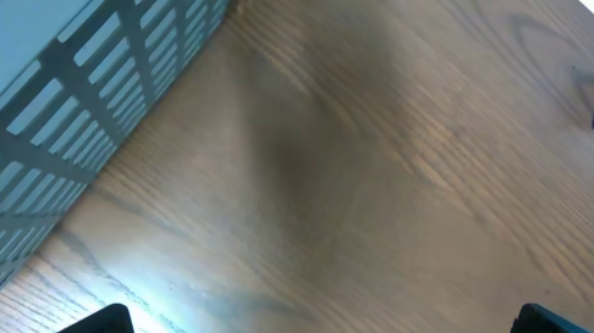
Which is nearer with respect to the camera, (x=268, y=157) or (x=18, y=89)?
(x=18, y=89)

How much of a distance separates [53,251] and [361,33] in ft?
1.202

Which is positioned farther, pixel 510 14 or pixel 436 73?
pixel 510 14

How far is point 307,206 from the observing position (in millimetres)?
393

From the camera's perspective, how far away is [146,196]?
36.5 cm

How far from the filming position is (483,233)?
16.80 inches

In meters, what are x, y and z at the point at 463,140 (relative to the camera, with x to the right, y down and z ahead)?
(0.190, -0.029, 0.442)

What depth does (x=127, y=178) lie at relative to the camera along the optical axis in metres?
0.365

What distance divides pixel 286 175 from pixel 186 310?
0.155 meters

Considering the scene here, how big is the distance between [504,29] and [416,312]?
1.171 ft

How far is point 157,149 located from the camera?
14.73 inches

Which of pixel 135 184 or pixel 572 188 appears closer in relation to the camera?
pixel 135 184

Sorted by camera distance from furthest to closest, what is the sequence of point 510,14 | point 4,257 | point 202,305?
point 510,14 > point 202,305 > point 4,257

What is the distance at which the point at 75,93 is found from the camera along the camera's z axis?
0.640ft

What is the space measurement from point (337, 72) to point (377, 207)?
0.490 ft

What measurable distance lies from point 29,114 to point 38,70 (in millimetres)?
26

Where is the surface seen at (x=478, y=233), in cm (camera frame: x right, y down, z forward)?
(20.2, 7.5, 42.6)

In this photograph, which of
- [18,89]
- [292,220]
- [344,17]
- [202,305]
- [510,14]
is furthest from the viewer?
[510,14]

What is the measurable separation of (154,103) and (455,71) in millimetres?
329

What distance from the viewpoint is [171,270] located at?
358mm

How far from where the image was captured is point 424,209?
0.418m

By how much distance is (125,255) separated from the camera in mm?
353

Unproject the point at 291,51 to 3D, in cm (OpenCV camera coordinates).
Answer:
(-0.5, -11.9, 42.0)
